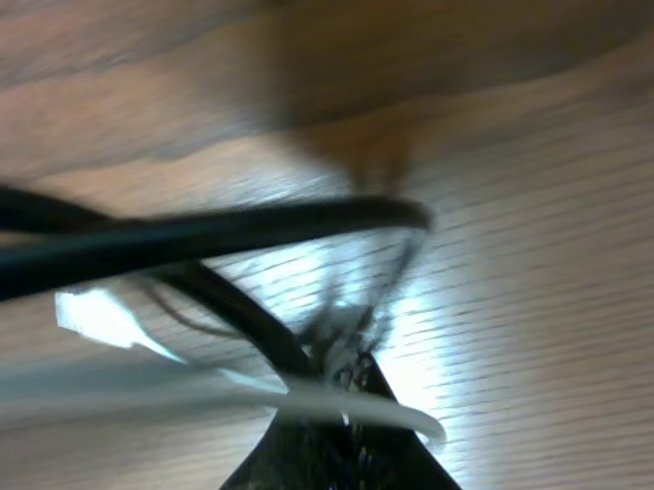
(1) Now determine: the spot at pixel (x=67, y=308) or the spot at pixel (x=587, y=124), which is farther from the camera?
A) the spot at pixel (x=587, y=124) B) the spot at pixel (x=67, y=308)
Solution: B)
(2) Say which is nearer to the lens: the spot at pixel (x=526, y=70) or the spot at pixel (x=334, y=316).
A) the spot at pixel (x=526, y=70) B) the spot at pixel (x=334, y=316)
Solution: A)
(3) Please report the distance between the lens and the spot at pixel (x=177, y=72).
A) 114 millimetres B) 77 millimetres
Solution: A)
